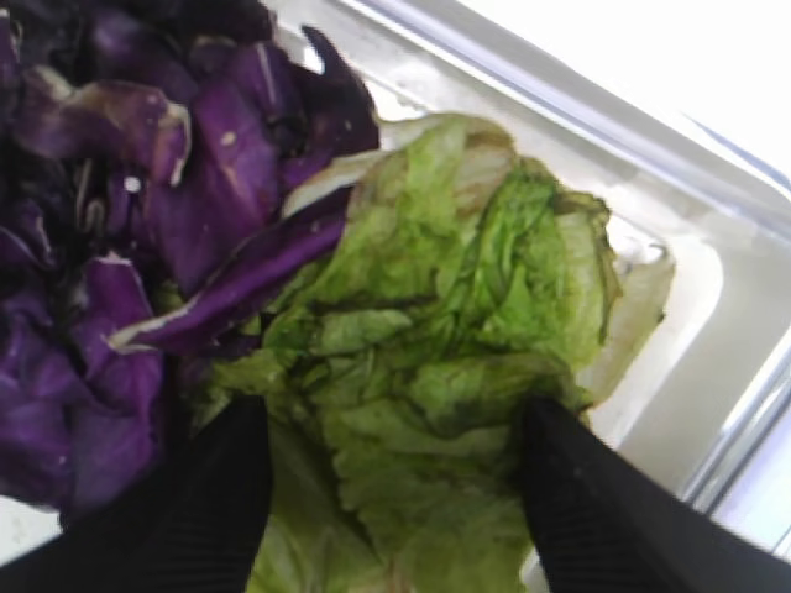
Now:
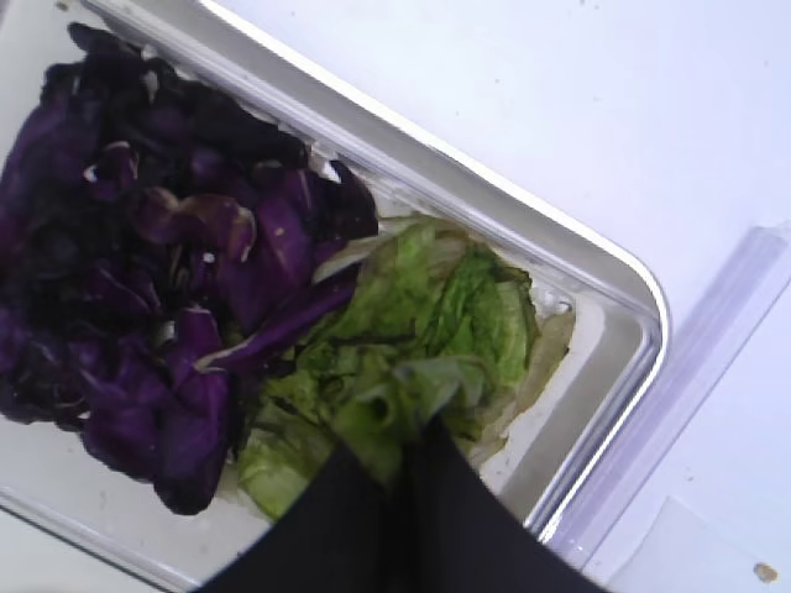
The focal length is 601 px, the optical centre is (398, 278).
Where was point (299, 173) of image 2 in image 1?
[258, 50]
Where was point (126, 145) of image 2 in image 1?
[6, 13]
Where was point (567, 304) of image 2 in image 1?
[661, 248]
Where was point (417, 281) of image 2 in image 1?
[438, 211]
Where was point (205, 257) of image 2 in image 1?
[128, 184]
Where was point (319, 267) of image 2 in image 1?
[291, 194]
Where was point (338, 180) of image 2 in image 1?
[319, 69]
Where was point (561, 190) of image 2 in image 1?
[646, 88]
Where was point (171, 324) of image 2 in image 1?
[78, 282]
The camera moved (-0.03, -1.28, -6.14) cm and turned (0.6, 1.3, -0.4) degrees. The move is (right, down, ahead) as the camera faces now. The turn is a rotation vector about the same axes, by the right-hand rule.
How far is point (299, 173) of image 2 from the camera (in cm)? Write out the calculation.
In image 1: (258, 50)
Lens distortion: small
Without the rotation = (258, 50) rotated by (-0.6, -1.3, 0.4) degrees = (246, 55)
Disparity in y = 55 − 173 = -118 px
Pixels from centre = 55 − 278 = -223 px
Depth = (focal length × move down − pixels from centre × move ahead) ÷ disparity = (601 × (-1.28) − (-223) × (-6.14)) ÷ (-118) = (-769.28 − 1369.22) ÷ (-118) = -2138.5 ÷ (-118) = 18.1 cm
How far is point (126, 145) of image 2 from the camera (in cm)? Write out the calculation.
In image 1: (6, 13)
Lens distortion: small
Without the rotation = (6, 13) rotated by (-0.6, -1.3, 0.4) degrees = (-10, 14)
Disparity in x = -10 − 126 = -136 px
Pixels from centre = -10 − 398 = -408 px
Depth = (focal length × move right − pixels from centre × move ahead) ÷ disparity = (601 × (-0.03) − (-408) × (-6.14)) ÷ (-136) = (-18.03 − 2505.12) ÷ (-136) = -2523.15 ÷ (-136) = 18.6 cm
